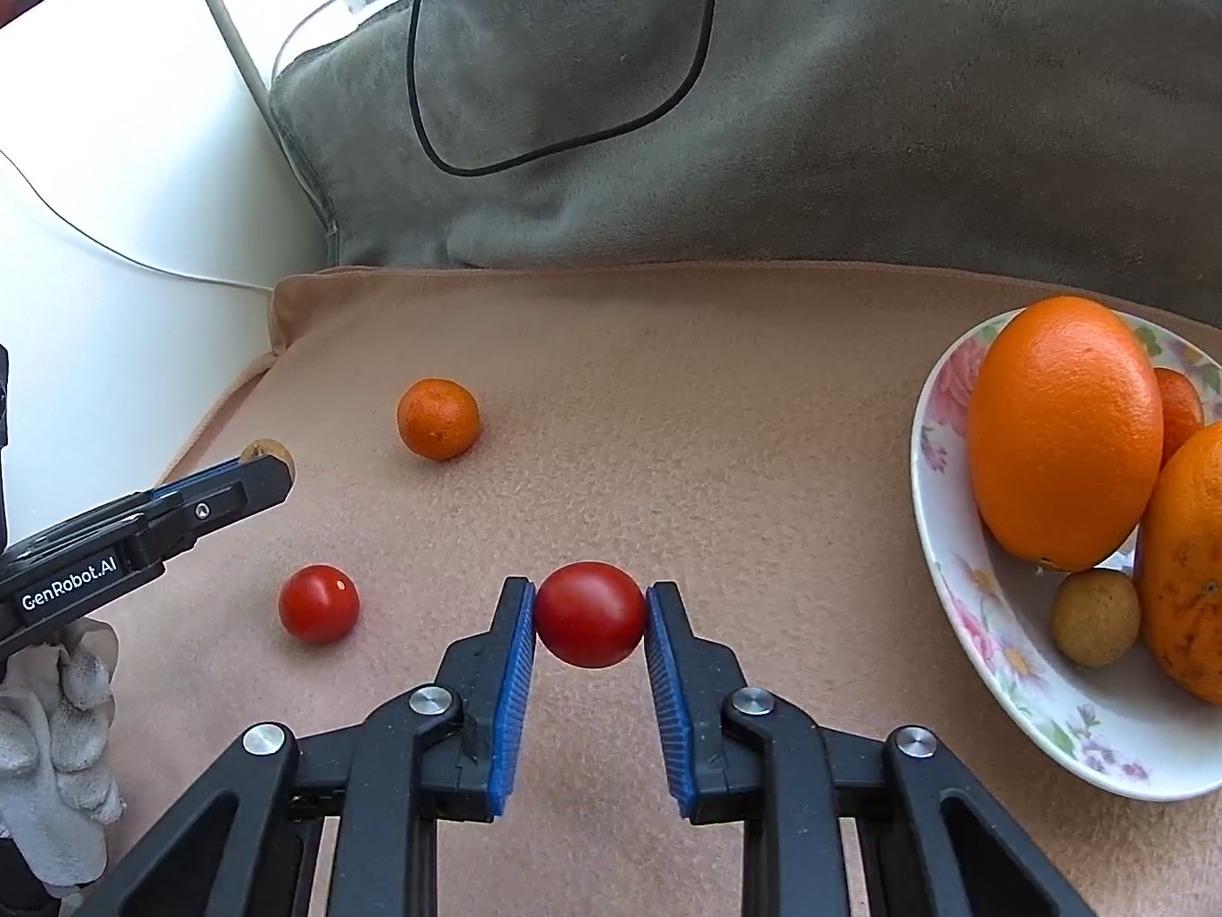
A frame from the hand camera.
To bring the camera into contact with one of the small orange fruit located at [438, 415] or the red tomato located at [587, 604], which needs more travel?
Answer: the small orange fruit
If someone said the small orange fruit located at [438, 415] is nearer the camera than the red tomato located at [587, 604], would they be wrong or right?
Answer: wrong
